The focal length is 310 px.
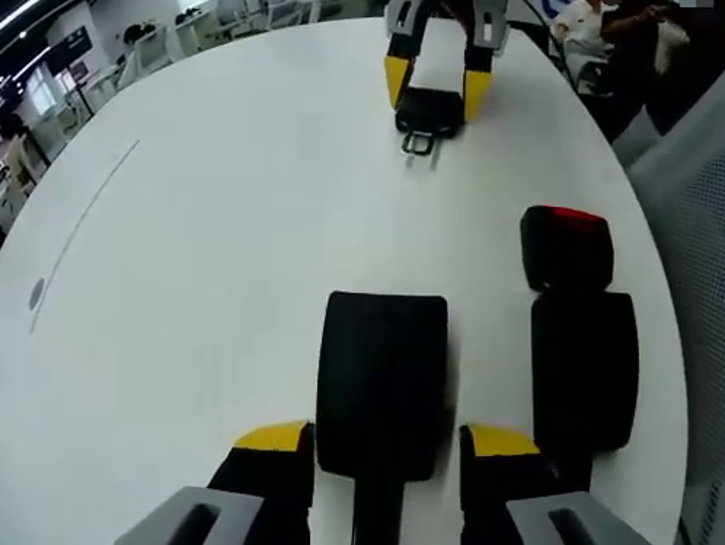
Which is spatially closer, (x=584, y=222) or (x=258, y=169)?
(x=584, y=222)

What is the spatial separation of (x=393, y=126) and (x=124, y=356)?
26.9 cm

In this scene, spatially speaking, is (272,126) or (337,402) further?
(272,126)

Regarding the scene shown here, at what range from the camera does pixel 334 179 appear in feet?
0.685

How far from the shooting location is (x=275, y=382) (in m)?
0.143

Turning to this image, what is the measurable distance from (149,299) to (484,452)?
213mm

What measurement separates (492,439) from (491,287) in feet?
0.305

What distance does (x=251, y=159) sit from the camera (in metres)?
0.234

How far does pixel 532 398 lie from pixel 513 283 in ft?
0.208

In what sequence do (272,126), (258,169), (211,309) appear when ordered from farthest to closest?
(272,126) → (258,169) → (211,309)

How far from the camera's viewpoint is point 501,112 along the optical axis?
0.782 feet

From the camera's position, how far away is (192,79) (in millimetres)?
401

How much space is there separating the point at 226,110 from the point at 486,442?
1.240 feet

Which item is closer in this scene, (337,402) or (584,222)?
(337,402)

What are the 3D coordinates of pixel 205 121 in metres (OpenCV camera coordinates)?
(-0.181, -0.171, 0.290)

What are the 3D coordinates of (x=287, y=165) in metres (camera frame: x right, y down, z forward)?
(-0.059, -0.082, 0.224)

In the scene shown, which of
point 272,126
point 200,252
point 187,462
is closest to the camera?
point 187,462

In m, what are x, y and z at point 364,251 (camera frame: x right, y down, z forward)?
(0.001, -0.012, 0.176)

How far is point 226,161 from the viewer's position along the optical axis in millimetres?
240

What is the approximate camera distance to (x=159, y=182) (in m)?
0.242

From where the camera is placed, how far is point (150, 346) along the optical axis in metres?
0.159

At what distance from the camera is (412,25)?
0.196 metres

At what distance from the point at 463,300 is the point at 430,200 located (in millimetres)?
72
